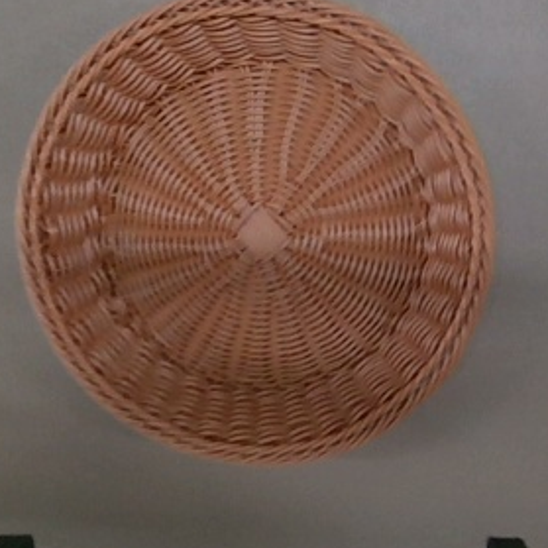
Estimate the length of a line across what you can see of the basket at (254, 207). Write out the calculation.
Physical span ~ 29.0 cm
Opposite edges: (18, 225), (492, 225)
Span in pixels = 492 - 18 = 474 px
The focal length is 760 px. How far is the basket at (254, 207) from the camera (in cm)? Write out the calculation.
Depth = focal length * physical span / span in pixels = 760 * 29.0 / 474 = 46.5 cm
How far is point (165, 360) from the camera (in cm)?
52.9
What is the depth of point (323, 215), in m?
0.50
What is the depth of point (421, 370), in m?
0.48
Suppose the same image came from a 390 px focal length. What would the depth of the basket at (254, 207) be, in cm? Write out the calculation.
Depth = focal length * physical span / span in pixels = 390 * 29.0 / 474 = 23.9 cm
